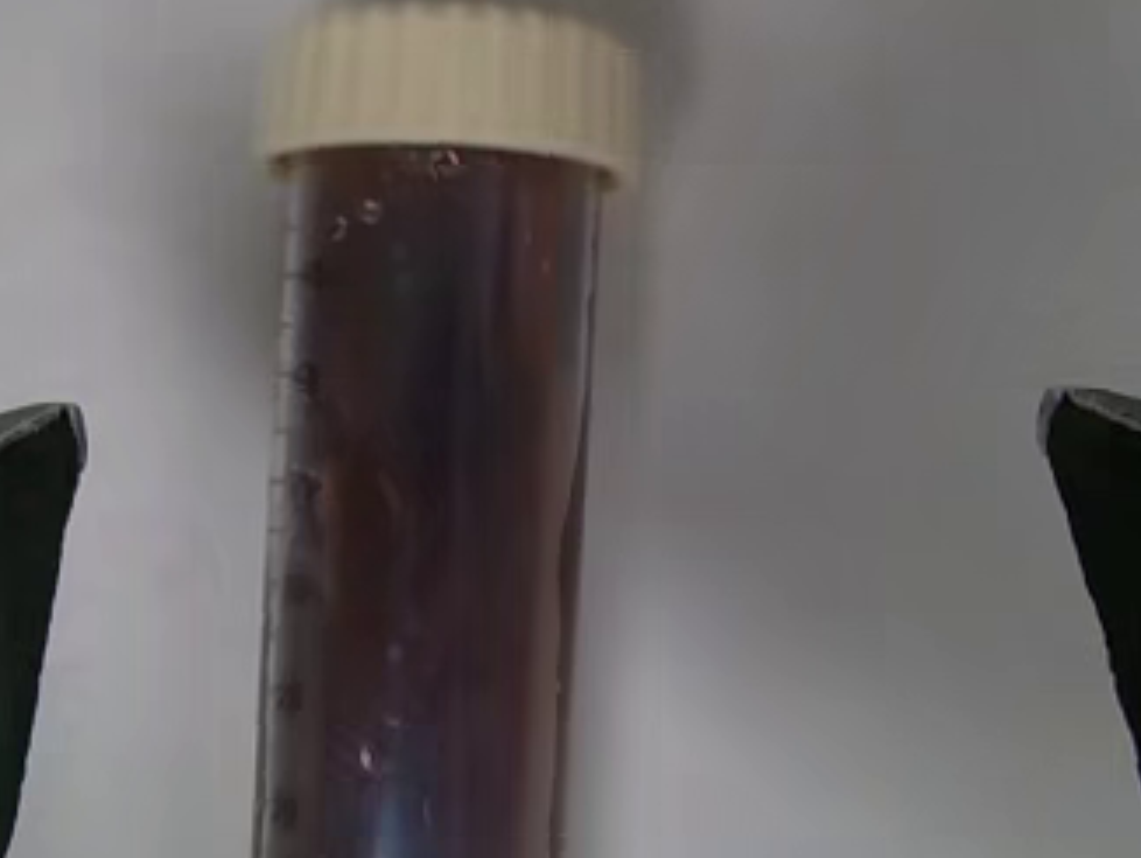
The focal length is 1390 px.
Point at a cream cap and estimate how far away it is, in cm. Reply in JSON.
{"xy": [495, 78], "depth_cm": 11.9}
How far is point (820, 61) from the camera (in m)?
0.14
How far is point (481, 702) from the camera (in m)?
0.12
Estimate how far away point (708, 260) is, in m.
0.14
